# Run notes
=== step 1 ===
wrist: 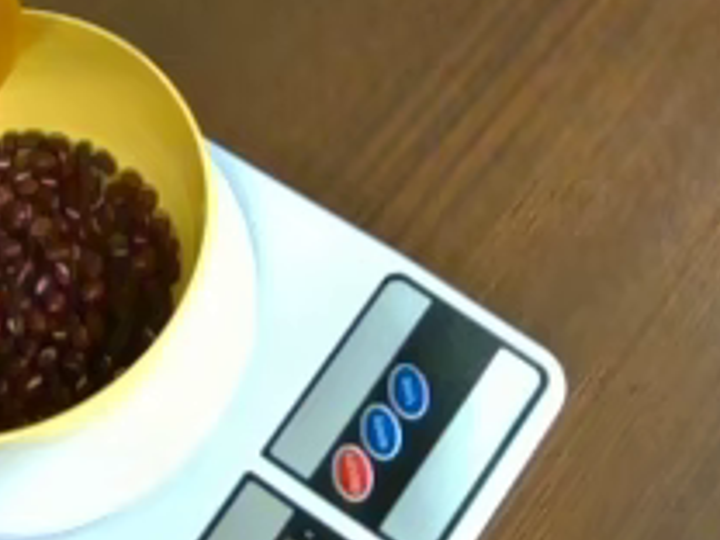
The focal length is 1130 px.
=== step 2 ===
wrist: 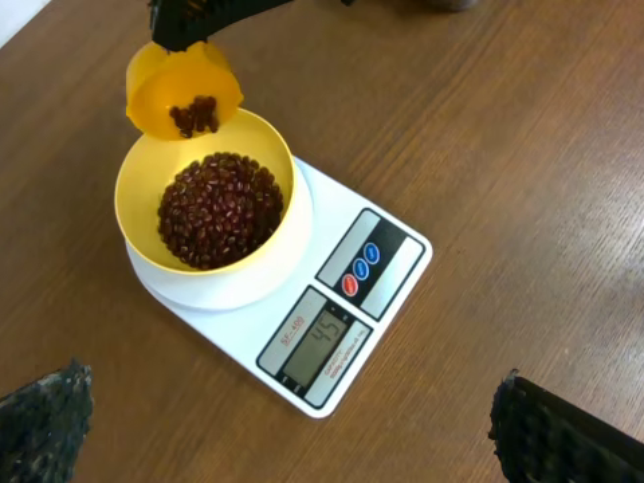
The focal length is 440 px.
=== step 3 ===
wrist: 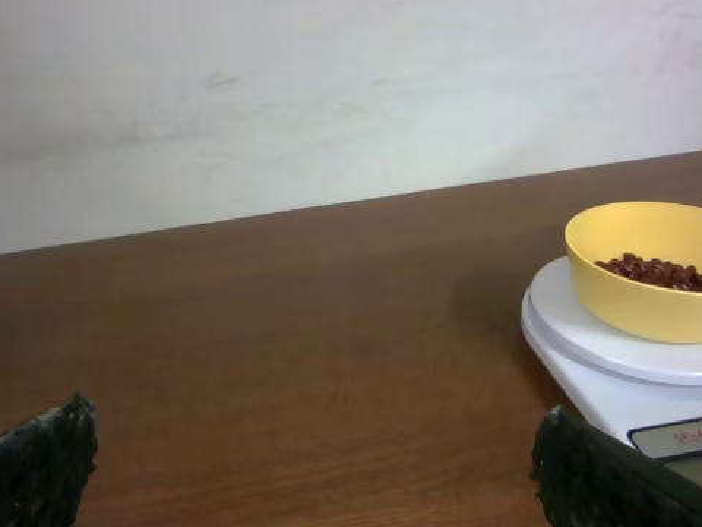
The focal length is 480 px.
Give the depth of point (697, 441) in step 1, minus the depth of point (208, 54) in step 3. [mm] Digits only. -178
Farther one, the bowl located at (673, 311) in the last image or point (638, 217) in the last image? point (638, 217) in the last image
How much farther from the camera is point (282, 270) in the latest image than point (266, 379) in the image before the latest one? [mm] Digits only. 192
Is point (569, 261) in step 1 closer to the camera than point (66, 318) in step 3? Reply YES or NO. YES.
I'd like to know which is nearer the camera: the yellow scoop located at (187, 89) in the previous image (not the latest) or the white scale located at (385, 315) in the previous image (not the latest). yellow scoop
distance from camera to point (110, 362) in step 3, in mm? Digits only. 381
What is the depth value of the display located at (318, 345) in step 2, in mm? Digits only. 307
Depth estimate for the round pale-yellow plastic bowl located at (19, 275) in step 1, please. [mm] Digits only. 303
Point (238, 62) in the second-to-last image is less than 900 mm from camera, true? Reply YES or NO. YES.
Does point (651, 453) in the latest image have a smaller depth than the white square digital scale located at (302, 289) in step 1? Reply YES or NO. YES.
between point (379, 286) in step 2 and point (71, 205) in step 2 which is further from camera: point (71, 205) in step 2
